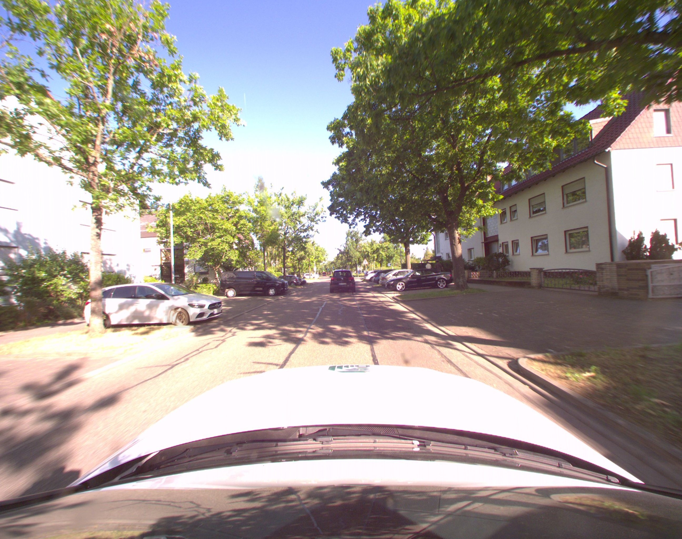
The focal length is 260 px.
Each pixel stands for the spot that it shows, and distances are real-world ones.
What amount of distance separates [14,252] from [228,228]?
31.8ft

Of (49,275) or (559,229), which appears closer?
(49,275)

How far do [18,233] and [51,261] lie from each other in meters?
1.95

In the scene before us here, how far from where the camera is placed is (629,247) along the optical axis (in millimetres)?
12619

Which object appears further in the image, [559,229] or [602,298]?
[559,229]

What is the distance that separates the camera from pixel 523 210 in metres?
19.5

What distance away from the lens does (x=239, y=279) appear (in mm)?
19099

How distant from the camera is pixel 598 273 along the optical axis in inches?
356

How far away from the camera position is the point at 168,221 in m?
17.7

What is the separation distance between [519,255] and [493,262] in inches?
179

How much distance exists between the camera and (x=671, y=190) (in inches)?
512

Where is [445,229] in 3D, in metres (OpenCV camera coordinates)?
(5.33, -2.04, 13.58)

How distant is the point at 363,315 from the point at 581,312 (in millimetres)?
5963

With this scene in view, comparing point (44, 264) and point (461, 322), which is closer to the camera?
point (461, 322)

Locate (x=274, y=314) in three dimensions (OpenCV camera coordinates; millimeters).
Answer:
(-2776, 1801, 9966)

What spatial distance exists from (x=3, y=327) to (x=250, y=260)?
888 inches

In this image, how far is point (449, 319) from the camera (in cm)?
726

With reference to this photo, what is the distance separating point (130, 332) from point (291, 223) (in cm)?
1974

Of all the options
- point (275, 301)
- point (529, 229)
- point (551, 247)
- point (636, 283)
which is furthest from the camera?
point (529, 229)

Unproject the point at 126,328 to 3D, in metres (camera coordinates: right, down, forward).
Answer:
(-7.33, 1.99, 8.54)

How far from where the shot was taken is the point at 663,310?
6.09m

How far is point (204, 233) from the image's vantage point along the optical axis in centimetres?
2575

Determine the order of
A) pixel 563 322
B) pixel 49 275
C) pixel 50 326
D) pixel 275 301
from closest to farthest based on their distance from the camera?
pixel 563 322
pixel 50 326
pixel 49 275
pixel 275 301
